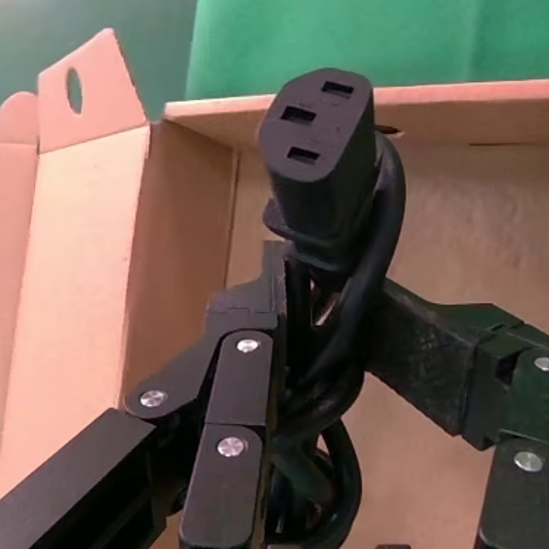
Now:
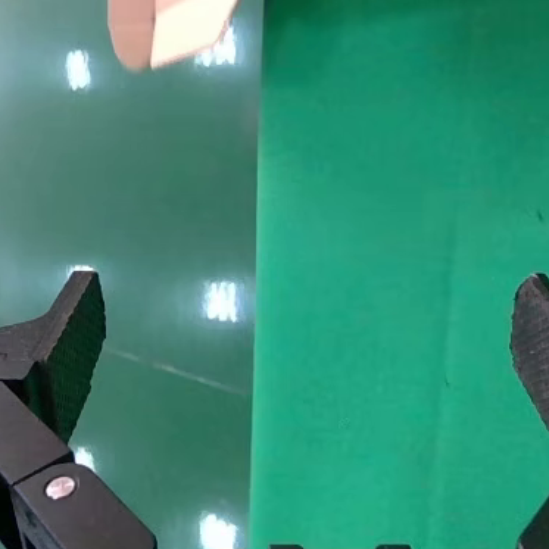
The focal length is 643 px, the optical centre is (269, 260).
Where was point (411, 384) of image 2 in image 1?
out of view
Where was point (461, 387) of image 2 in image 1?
out of view
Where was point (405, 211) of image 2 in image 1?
out of view
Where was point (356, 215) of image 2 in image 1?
out of view
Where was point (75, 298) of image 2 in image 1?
on the gripper
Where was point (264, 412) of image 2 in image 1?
out of view
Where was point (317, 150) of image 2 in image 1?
out of view
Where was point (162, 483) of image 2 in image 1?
out of view
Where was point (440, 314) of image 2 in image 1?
out of view
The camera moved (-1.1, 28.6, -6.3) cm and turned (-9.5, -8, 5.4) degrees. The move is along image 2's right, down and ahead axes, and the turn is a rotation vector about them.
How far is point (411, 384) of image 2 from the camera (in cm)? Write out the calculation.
Same point in image 1: out of view, so can't triangulate
Estimated depth ~ 38.0 cm
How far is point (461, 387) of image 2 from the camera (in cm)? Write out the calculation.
Same point in image 1: out of view, so can't triangulate
Estimated depth ~ 35.9 cm
